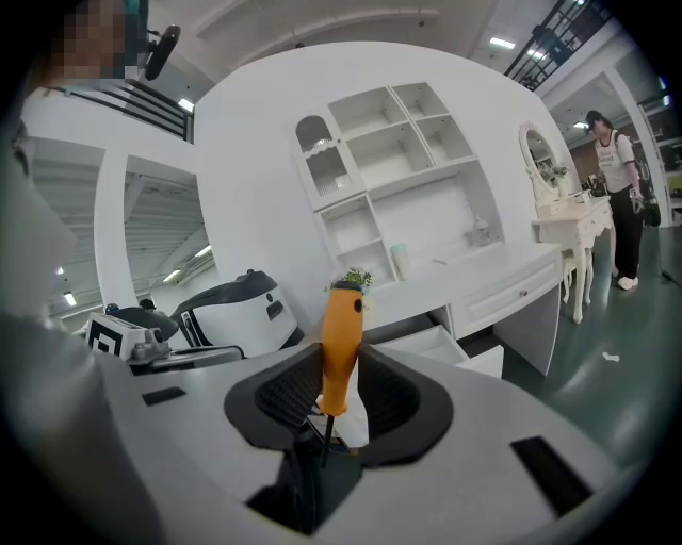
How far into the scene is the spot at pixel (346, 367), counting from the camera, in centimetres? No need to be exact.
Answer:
11 centimetres
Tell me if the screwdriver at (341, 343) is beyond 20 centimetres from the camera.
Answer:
no
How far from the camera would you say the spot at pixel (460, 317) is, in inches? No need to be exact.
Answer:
18 inches
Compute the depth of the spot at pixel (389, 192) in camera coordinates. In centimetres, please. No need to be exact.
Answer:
91 centimetres
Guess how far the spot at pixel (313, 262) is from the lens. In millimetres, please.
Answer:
1120 millimetres
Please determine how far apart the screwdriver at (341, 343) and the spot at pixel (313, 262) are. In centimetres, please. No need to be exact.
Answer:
104 centimetres
